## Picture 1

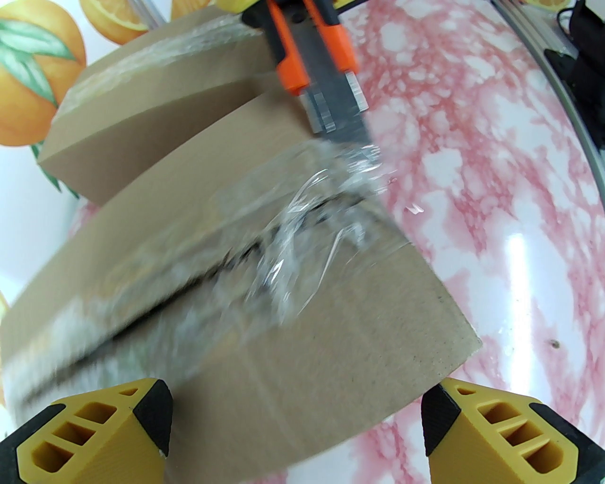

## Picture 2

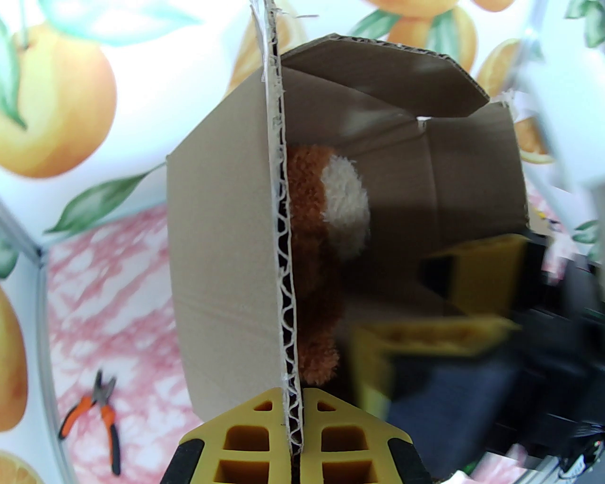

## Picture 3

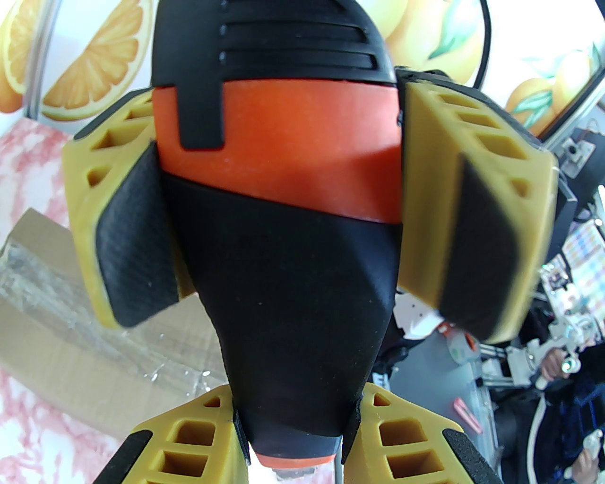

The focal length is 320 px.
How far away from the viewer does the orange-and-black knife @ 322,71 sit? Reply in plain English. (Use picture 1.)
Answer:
Roughly 105 millimetres from the viewpoint.
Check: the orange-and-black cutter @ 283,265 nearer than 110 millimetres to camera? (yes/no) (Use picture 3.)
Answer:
Yes
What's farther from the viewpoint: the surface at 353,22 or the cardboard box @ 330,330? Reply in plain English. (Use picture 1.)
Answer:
The surface at 353,22 is further.
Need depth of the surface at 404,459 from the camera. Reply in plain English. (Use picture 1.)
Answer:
I'd estimate 192 millimetres.
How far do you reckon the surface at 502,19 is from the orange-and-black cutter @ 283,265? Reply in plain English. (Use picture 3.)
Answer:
Around 643 millimetres.
